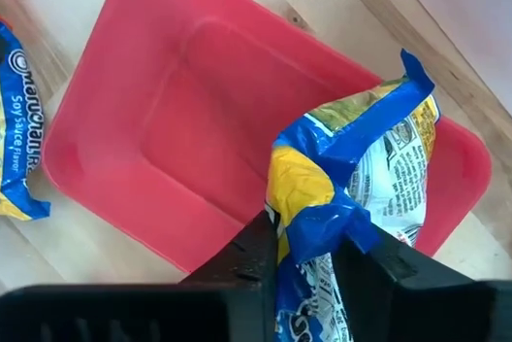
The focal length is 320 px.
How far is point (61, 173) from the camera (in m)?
0.217
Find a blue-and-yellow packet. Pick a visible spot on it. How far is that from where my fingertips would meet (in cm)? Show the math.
Where the fingertips would meet: at (314, 221), depth ≈ 10.9 cm
Blue-and-yellow packet: at (7, 100), depth ≈ 19.7 cm
Ahead = object depth - fingertip depth = 19.7 - 10.9 = 8.8 cm
Right of the fingertips ≈ -18.4 cm
Down from the fingertips ≈ -6.0 cm
Distance = √(ahead² + right² + down²) = √(8.8² + (-18.4)² + (-6.0)²) = 21.3 cm
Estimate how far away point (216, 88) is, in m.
0.203
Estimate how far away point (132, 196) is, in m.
0.218
